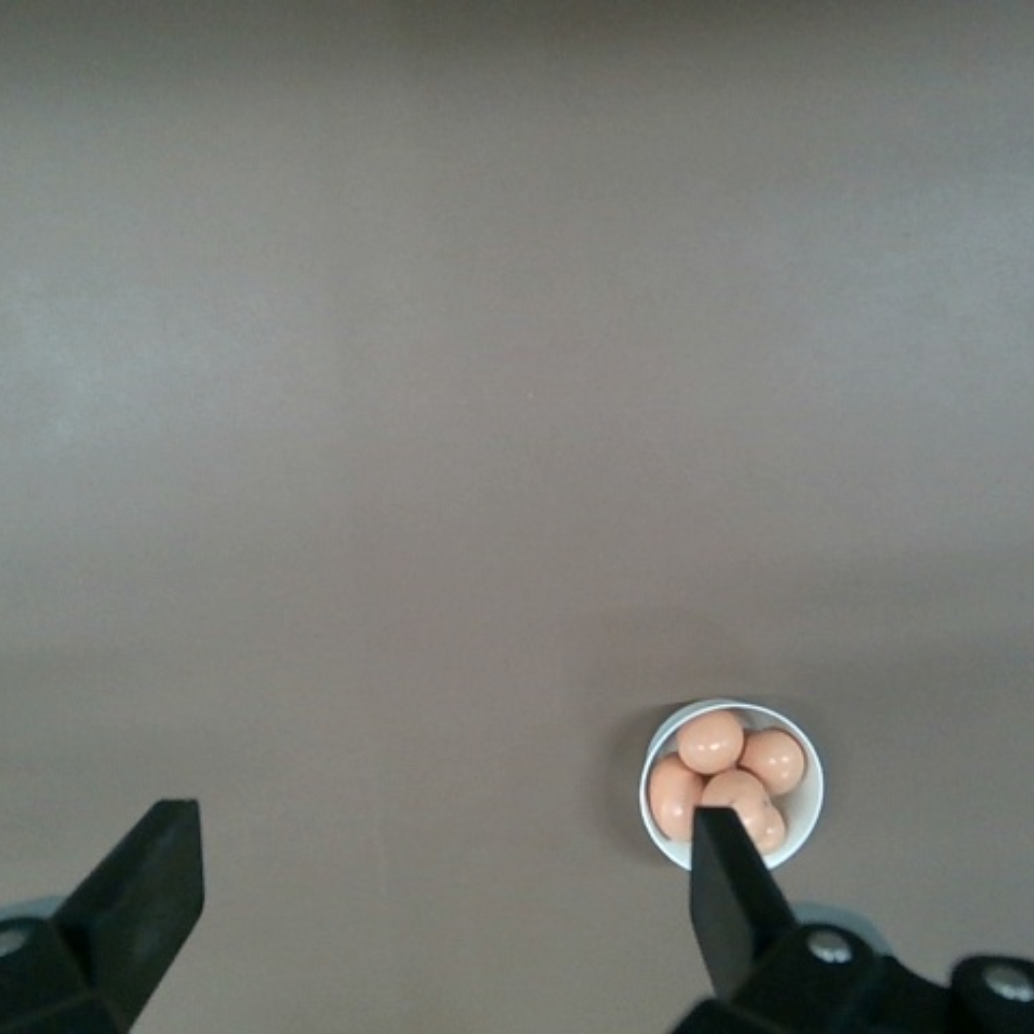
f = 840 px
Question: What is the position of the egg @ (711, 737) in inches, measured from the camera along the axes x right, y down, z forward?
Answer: [5.0, 5.3, 20.4]

